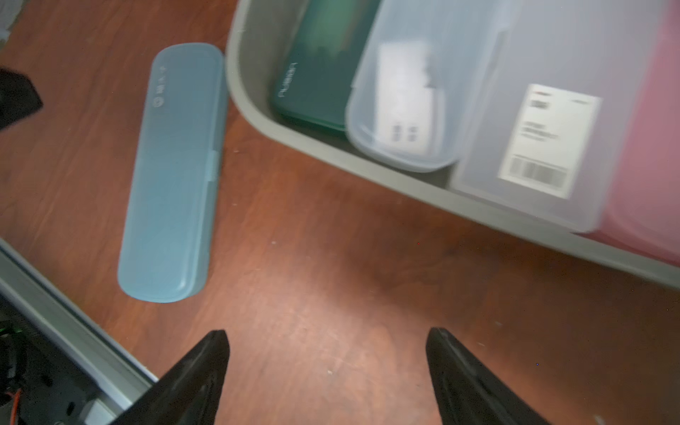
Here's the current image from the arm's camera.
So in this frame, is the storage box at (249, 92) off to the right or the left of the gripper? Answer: left
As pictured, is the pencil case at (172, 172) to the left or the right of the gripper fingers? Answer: left
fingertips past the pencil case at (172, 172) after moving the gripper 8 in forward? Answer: yes
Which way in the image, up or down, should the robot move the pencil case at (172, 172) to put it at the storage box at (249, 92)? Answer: up
